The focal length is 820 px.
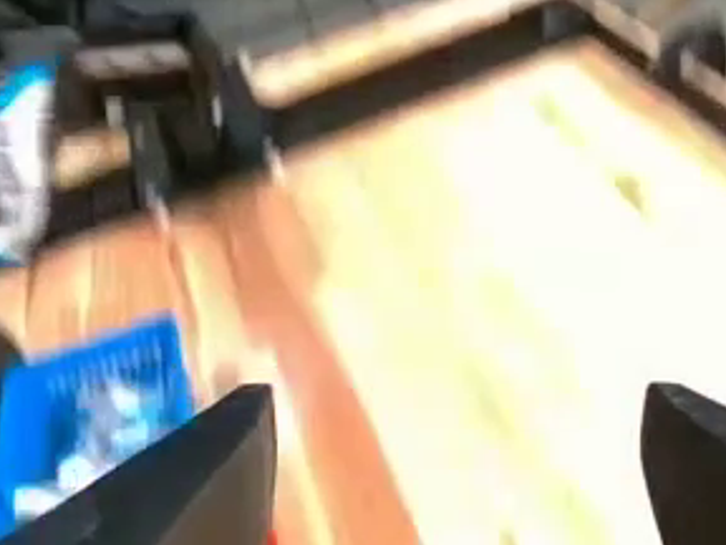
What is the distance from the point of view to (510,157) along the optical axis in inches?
25.56

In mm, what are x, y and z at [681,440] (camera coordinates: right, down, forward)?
(36, 19, 92)

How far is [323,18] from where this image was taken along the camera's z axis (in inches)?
105.86

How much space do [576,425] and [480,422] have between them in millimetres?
54

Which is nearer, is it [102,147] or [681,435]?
[681,435]

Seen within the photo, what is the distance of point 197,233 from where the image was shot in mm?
680

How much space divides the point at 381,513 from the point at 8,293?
40.3 cm

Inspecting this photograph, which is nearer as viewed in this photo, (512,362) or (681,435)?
(681,435)

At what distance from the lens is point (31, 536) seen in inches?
2.60

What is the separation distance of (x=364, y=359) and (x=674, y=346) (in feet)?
0.626

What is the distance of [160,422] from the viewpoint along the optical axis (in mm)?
481

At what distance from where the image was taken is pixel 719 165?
0.579 metres

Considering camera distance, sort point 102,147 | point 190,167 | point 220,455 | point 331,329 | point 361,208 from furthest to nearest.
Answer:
point 102,147 → point 190,167 → point 361,208 → point 331,329 → point 220,455

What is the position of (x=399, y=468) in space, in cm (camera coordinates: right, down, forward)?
(2.1, 11.1, 46.1)

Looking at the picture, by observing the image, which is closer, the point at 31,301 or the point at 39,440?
the point at 39,440

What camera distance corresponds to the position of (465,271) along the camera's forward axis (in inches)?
22.26

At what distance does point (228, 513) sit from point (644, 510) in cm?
37.0

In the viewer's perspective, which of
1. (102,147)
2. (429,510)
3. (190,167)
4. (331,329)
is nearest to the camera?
(429,510)

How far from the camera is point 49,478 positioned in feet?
1.599

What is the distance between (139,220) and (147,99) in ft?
1.084

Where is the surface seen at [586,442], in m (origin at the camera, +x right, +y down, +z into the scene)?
(0.122, 0.093, 0.441)

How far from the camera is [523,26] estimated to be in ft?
2.559

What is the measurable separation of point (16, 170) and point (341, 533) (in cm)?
25.0
